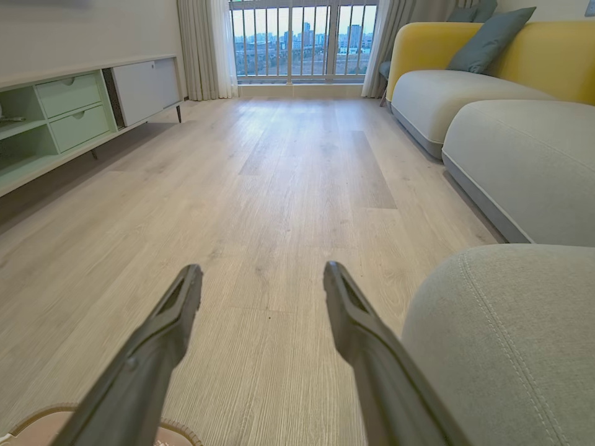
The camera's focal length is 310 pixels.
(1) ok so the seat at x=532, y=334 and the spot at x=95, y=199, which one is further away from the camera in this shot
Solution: the spot at x=95, y=199
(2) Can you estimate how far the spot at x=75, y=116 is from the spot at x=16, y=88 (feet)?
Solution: 0.9 ft
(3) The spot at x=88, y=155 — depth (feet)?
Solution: 6.1 ft
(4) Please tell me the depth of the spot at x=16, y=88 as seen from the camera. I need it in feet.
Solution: 3.7 ft
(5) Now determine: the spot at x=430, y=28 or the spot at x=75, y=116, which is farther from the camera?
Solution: the spot at x=430, y=28
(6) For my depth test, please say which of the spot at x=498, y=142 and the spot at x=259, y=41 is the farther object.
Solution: the spot at x=259, y=41
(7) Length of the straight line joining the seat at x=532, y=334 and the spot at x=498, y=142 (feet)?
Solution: 3.3 ft
